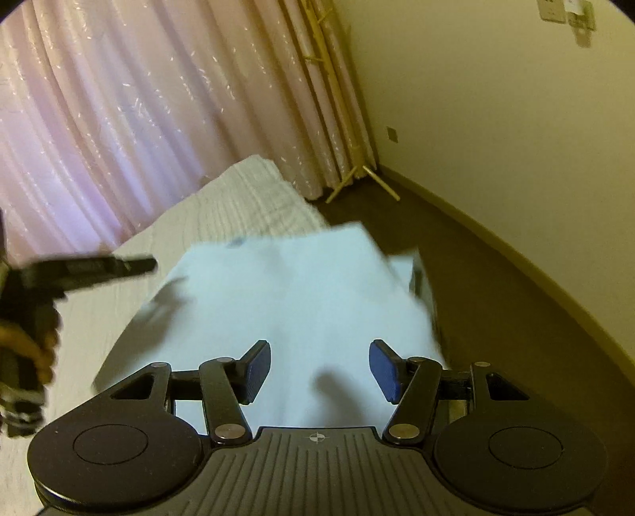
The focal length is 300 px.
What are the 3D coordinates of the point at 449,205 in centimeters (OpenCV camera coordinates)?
(74.8, -39.5, 157.6)

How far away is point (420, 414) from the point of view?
0.06m

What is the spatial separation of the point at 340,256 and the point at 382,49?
5.111ft

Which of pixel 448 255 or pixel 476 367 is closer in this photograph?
pixel 476 367

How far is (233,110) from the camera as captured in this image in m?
1.28

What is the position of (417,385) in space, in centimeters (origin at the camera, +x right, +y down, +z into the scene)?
(2.8, 3.2, 7.8)

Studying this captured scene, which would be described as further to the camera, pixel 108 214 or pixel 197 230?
pixel 108 214

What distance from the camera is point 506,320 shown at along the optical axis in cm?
111.1

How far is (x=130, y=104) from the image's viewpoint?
3.354 feet

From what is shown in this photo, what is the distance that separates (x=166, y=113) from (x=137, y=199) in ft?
1.55

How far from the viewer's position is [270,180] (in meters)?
0.92

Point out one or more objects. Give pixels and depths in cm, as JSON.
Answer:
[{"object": "light blue garment", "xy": [301, 301], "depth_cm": 27.8}]

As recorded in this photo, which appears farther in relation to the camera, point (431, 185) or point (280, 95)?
point (431, 185)

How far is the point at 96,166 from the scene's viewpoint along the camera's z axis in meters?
1.10

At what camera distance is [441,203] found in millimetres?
1645

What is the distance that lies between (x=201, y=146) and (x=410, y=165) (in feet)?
4.12

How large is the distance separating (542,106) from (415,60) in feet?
2.27

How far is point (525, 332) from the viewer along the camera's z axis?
3.416ft
